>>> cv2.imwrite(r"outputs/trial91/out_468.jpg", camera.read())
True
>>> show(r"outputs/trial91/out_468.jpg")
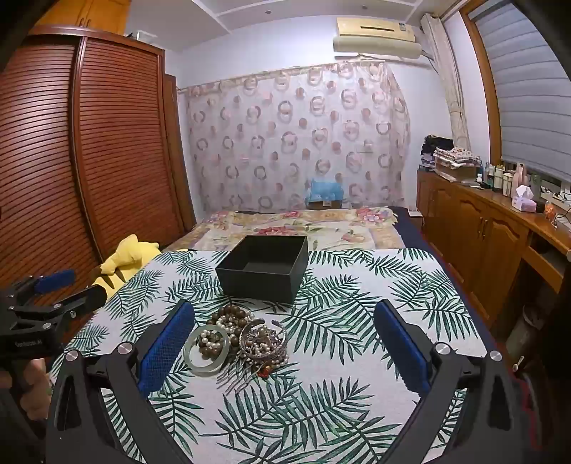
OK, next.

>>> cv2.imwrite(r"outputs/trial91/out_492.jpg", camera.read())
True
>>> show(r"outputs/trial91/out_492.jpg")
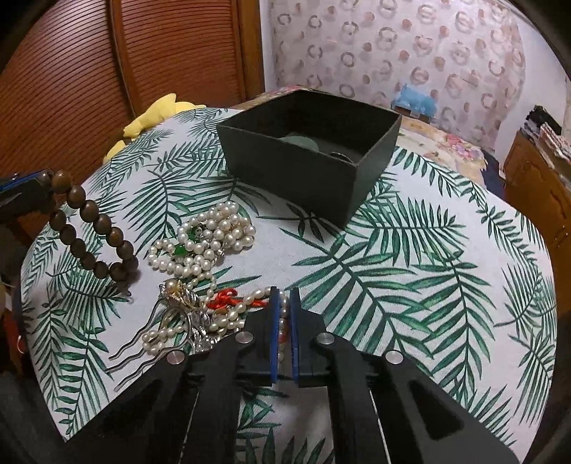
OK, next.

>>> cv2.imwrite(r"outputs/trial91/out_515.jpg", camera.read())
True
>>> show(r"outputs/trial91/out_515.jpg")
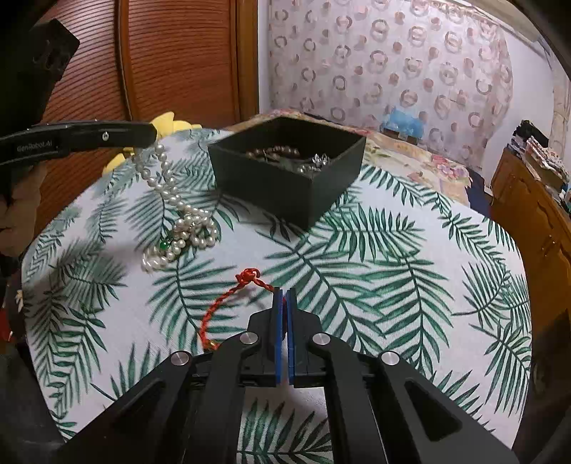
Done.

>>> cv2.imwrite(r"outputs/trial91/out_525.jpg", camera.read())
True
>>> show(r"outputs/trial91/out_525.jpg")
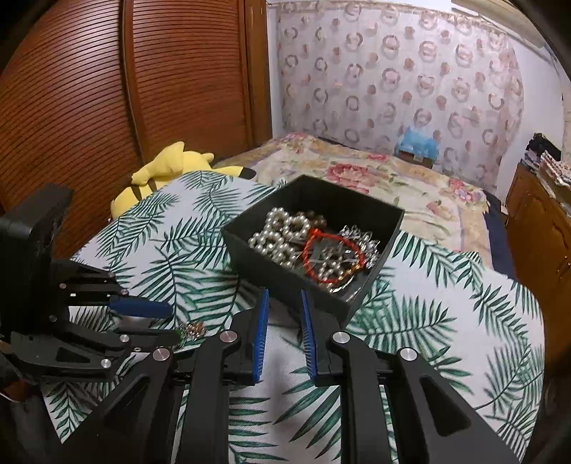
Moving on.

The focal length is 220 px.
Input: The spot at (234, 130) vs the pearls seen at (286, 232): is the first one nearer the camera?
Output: nope
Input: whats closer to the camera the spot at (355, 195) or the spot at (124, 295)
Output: spot at (124, 295)
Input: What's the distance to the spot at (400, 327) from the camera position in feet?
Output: 0.5
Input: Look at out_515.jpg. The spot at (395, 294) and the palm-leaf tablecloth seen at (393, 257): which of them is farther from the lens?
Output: palm-leaf tablecloth seen at (393, 257)
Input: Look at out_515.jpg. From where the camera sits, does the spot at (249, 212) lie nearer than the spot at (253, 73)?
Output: yep
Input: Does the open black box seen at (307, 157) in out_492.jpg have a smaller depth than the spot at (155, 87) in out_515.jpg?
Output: yep
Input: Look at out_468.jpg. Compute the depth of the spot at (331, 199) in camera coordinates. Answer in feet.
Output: 6.8
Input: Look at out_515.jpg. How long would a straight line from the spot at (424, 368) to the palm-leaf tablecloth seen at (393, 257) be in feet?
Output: 0.3
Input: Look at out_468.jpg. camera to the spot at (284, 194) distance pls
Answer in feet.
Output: 7.4
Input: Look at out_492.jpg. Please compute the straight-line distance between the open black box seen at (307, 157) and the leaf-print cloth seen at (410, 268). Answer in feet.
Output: 0.3
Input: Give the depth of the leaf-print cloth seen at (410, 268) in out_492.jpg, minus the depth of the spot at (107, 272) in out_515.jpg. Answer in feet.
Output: -0.1
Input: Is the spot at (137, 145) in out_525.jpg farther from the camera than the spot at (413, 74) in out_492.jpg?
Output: nope
